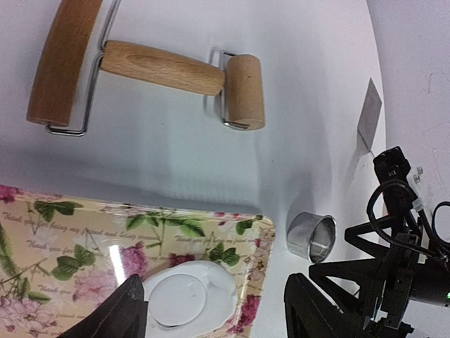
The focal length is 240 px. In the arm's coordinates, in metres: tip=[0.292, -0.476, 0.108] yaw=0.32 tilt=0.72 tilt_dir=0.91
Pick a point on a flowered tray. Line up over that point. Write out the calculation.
Flowered tray: pixel (60, 241)
Spot straight below the gripper: (144, 226)
Gap right in the image ≈ -0.066 m
Gap up in the image ≈ -0.005 m
Image right, in the arm's axes = (cos(yaw), sin(yaw)) = (cos(0.32), sin(0.32)) = (0.949, 0.315)
Image up, in the arm's axes = (-sin(yaw), cos(yaw)) = (-0.315, 0.949)
Move = gap right * image right + gap up * image up = -0.066 * (0.949, 0.315) + (-0.005) * (-0.315, 0.949) = (-0.061, -0.026) m
Goal = tip + move = (0.292, -0.476) + (-0.061, -0.026) = (0.231, -0.502) m
Distance to move = sqrt((-0.061)^2 + (-0.026)^2) = 0.066 m
Already lined up (within 0.02 m)? 0.066 >= 0.02, so no
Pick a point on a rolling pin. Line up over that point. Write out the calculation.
Rolling pin: pixel (130, 60)
Spot straight below the gripper: (144, 226)
Gap right in the image ≈ -0.015 m
Gap up in the image ≈ 0.116 m
Image right, in the arm's axes = (cos(yaw), sin(yaw)) = (cos(0.32), sin(0.32)) = (0.949, 0.315)
Image up, in the arm's axes = (-sin(yaw), cos(yaw)) = (-0.315, 0.949)
Move = gap right * image right + gap up * image up = -0.015 * (0.949, 0.315) + 0.116 * (-0.315, 0.949) = (-0.051, 0.105) m
Goal = tip + move = (0.292, -0.476) + (-0.051, 0.105) = (0.241, -0.371) m
Distance to move = sqrt((-0.051)^2 + 0.105^2) = 0.117 m
Already lined up (within 0.02 m)? 0.117 >= 0.02, so no
